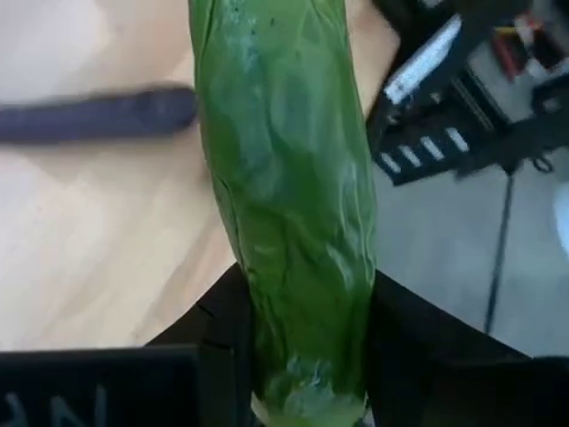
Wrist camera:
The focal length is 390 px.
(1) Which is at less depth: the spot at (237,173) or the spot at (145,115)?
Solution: the spot at (237,173)
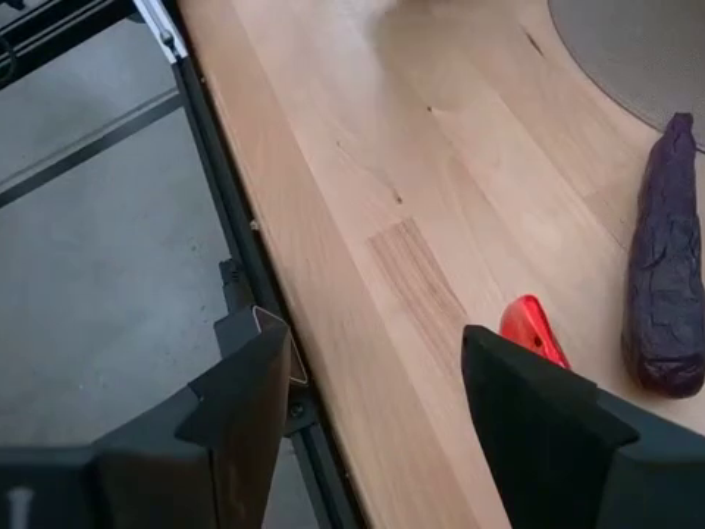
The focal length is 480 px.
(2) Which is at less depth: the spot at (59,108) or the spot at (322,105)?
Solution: the spot at (322,105)
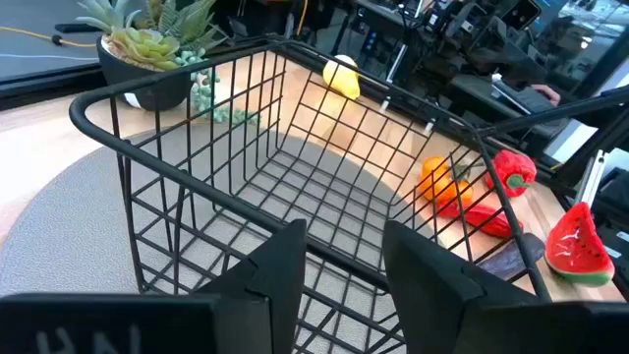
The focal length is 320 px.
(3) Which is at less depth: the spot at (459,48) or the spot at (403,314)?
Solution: the spot at (403,314)
